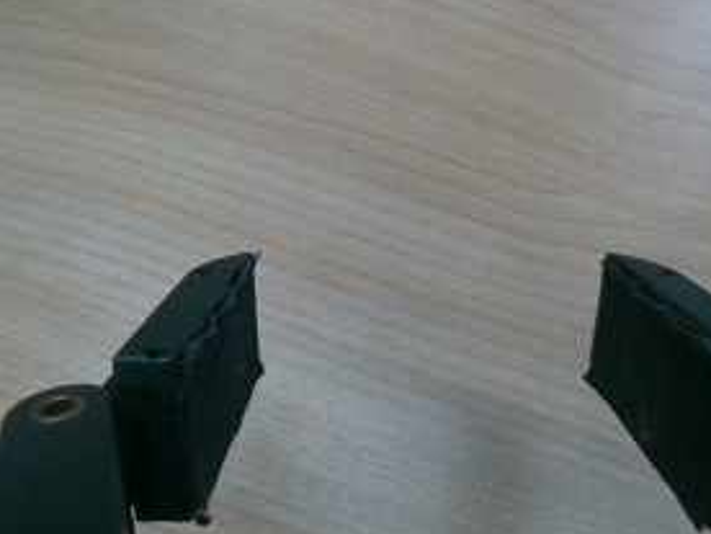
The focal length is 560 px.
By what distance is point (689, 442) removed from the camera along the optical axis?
0.073 metres

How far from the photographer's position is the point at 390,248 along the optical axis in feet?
0.500

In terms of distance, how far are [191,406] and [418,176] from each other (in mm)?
113

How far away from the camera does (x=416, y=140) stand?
17.5cm

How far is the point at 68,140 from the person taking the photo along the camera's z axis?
0.550ft

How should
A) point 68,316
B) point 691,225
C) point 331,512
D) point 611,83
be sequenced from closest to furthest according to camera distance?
point 331,512 → point 68,316 → point 691,225 → point 611,83

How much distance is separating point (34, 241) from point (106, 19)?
0.094 metres

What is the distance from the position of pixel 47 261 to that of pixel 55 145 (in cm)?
4.1

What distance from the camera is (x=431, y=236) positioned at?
0.156m

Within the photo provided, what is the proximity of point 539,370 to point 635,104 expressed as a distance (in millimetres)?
110

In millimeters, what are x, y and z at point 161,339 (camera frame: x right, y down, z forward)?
(-24, 9, 71)

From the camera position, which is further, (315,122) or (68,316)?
(315,122)

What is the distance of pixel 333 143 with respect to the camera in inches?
6.77

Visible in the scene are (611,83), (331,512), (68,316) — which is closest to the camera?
(331,512)

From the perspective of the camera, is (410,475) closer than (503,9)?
Yes

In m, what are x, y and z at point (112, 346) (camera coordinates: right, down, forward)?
(-0.057, 0.019, 0.134)

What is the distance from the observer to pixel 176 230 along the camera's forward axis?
15.3 centimetres

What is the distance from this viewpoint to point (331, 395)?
0.131 m

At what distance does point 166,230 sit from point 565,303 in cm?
10.8

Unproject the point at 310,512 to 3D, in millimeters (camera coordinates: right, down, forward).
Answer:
(-9, 51, 117)

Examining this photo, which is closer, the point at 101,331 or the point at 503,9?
the point at 101,331

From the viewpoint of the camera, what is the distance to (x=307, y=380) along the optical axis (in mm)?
132

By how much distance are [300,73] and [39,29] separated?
0.298 ft
